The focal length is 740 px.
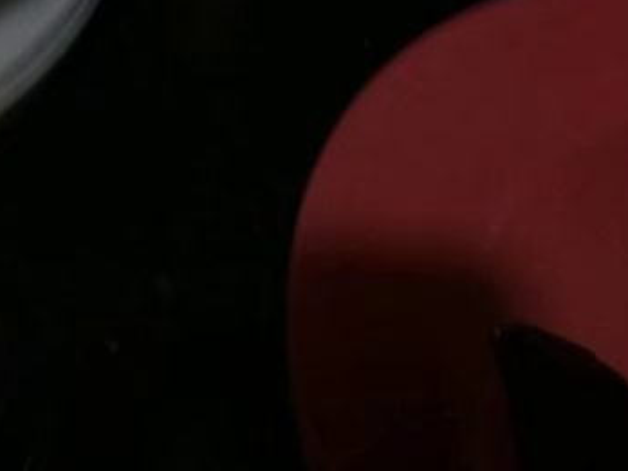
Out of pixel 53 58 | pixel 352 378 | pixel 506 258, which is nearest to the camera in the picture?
pixel 352 378

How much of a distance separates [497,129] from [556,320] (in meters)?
0.048

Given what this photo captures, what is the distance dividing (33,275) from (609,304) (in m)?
0.116

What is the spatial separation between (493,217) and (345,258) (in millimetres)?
37

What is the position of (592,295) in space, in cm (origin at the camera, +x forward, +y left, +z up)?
(14.5, -5.3, -1.2)

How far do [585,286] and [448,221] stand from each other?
1.14 inches

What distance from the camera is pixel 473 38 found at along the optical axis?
180mm

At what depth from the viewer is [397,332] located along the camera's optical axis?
0.421 ft

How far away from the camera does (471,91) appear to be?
0.171 metres

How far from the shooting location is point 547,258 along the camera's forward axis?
0.493ft

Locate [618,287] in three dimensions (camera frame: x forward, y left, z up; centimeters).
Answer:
(14.7, -5.9, -1.0)

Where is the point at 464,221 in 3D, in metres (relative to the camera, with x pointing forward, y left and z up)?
(0.151, -0.030, 0.003)

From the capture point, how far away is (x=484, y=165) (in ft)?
0.529

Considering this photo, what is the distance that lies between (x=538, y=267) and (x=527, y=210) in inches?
0.58

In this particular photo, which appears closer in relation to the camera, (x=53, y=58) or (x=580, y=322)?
(x=580, y=322)

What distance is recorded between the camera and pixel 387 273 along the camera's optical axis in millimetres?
136

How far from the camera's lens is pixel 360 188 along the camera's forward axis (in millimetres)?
148

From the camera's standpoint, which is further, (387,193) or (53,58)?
(53,58)

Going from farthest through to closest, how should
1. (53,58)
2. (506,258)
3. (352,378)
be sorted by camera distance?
(53,58) > (506,258) > (352,378)

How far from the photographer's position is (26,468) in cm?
7.0

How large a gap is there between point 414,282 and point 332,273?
0.016m

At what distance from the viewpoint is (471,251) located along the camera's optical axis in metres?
0.147
